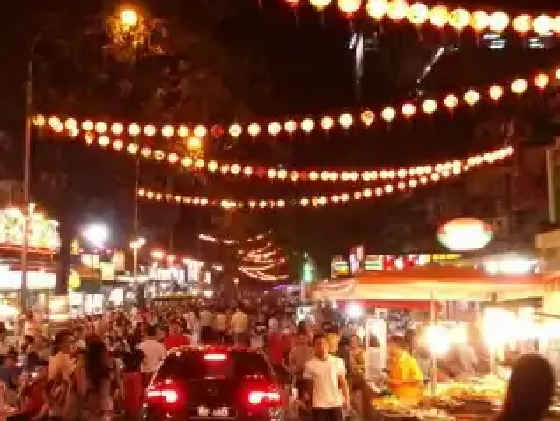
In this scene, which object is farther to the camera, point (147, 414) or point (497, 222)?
point (497, 222)

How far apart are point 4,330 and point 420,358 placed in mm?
9461

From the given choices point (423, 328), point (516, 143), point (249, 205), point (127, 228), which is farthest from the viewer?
point (127, 228)

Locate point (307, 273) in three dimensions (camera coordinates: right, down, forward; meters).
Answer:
(1.30, 3.06, 53.58)

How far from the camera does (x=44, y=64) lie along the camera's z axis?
92.8ft

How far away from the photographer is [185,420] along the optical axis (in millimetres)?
14548

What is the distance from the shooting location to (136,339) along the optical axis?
27.3m

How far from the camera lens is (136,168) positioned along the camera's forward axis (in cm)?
3722

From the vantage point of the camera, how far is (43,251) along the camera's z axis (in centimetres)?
3607

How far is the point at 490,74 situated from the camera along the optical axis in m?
60.6

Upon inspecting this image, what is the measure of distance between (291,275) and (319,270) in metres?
14.0

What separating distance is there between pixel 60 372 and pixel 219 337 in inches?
560

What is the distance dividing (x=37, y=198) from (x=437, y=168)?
1673cm

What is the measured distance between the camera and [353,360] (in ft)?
78.7

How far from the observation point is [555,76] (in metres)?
18.5

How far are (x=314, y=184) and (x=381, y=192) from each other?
15.2 metres

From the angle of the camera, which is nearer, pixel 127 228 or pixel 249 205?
pixel 249 205

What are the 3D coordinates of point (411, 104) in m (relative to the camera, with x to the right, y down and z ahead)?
(2.43, -1.97, 20.96)

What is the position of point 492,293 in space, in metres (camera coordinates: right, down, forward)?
(3.09, 1.21, 16.49)

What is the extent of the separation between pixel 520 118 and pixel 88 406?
22312 millimetres

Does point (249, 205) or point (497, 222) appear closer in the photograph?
point (497, 222)

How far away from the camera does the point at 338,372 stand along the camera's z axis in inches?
601

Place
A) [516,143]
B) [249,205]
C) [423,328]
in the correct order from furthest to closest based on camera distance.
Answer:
[249,205] → [516,143] → [423,328]
